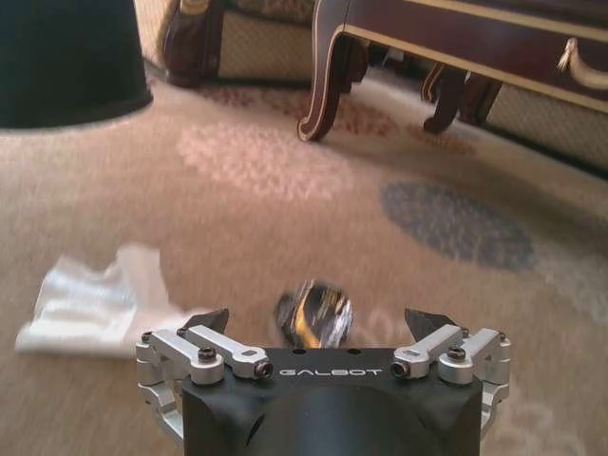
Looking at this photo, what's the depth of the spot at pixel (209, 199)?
Approx. 69.9 centimetres
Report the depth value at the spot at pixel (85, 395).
Approx. 34.6 centimetres
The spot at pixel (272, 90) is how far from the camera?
Approx. 153.7 centimetres
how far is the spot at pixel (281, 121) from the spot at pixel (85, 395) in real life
Approx. 102.5 centimetres
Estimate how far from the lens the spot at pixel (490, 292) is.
Approx. 64.2 centimetres
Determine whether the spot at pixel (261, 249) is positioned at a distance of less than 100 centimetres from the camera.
Yes
